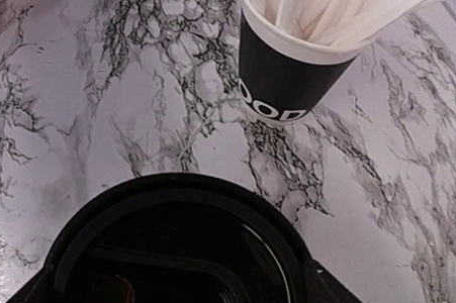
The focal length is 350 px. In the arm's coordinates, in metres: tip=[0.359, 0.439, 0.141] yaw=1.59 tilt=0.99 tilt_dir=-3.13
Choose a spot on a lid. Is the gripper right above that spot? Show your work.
Lid: at (181, 264)
Going straight down, the gripper lands at: (180, 287)
Error right in the image ≈ 0.000 m
Error up in the image ≈ 0.006 m
Image right, in the arm's axes = (cos(yaw), sin(yaw)) = (cos(1.59), sin(1.59)) = (-0.019, 1.000)
Image up, in the arm's axes = (-sin(yaw), cos(yaw)) = (-1.000, -0.019)
Move = error right × image right + error up × image up = 0.000 × (-0.019, 1.000) + 0.006 × (-1.000, -0.019) = (-0.006, 0.000) m
Goal = tip + move = (0.359, 0.439) + (-0.006, 0.000) = (0.353, 0.439) m
Distance to move = √((-0.006)² + 0.000²) = 0.006 m
Lined up (within 0.02 m)? 0.006 < 0.02, so yes
